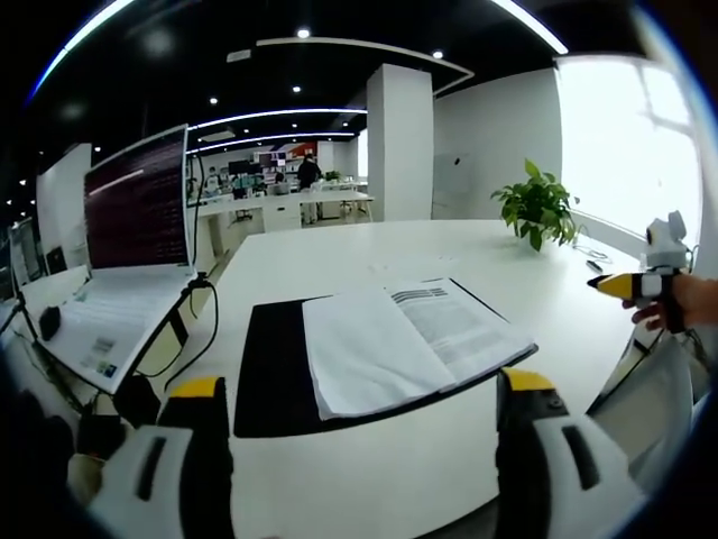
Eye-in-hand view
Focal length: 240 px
How far into the scene is point column 371, row 121, counting from the camera (feet)? 9 feet or so.
Based on this photo, what's the distance between point column 343, row 326 and point column 527, row 197 (feet)? About 3 feet apart.
Estimate depth: point column 434, row 199. I need it in feet. That's 13 feet.
Please verify whether the lens is less than 1.1 feet from the potted plant located at column 539, row 208. Reply YES or NO. NO.
Can you measure point column 373, row 212 to the potted plant located at column 539, row 208 (feet)? Straight line: 9 feet.
Taking depth into account, what's the distance between point column 410, row 126 and point column 231, row 402 (feet)? Around 11 feet.
Looking at this photo, what's the depth of point column 410, row 126 (feet)? About 9 feet from the camera.
How far does the camera sit from point column 373, row 212 (feet)? It's roughly 11 feet from the lens.
